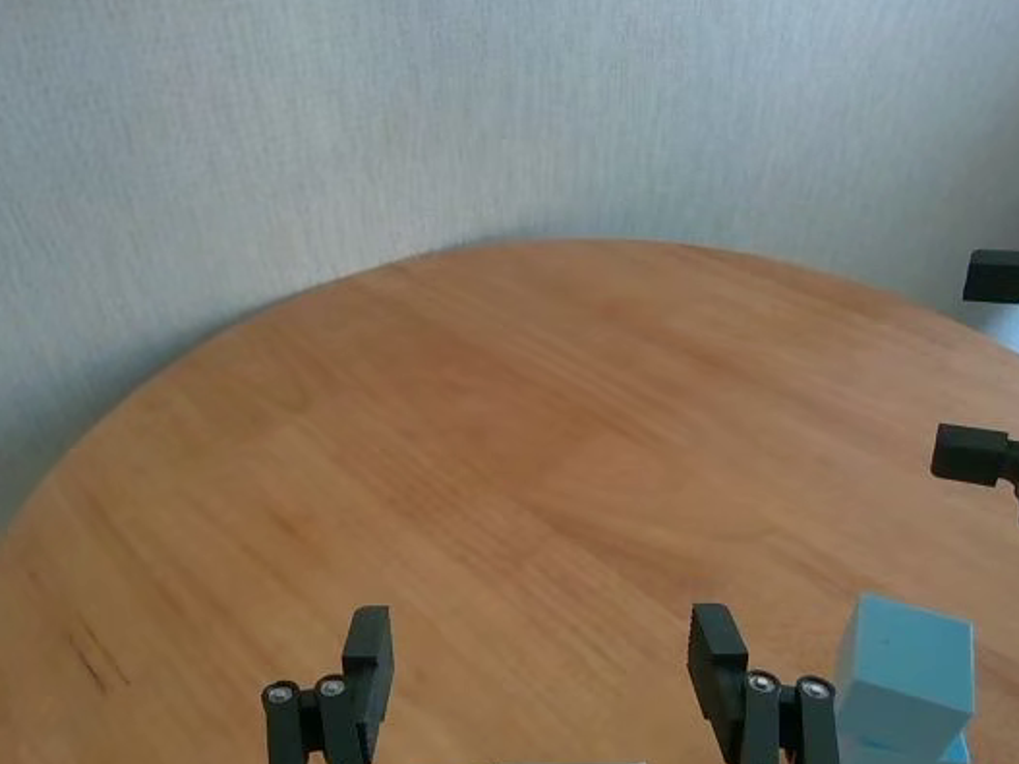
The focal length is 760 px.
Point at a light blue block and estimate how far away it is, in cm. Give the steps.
Pixel: (903, 677)
Edges: (886, 748), (926, 610)
Size in the image = √((926 - 886)² + (748 - 610)²) = 144 px
Real size ≈ 4.1 cm
Distance from the camera = focal length × real size / size in the image = 760 × 4.1 / 144 = 21.6 cm
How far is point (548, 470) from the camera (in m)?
0.395
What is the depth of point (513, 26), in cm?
50.9
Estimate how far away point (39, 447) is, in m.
0.510
